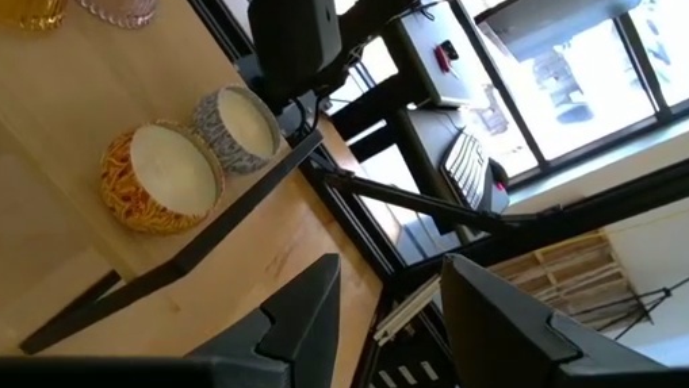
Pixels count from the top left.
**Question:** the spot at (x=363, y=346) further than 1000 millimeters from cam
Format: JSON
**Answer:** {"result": false}

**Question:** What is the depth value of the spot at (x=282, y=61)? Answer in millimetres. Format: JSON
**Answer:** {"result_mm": 187}

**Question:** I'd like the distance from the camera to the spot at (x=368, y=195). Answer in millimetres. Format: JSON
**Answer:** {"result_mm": 655}

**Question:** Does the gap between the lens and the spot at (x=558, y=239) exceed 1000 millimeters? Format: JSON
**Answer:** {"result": false}

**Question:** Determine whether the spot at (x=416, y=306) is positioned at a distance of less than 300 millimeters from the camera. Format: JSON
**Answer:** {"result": false}

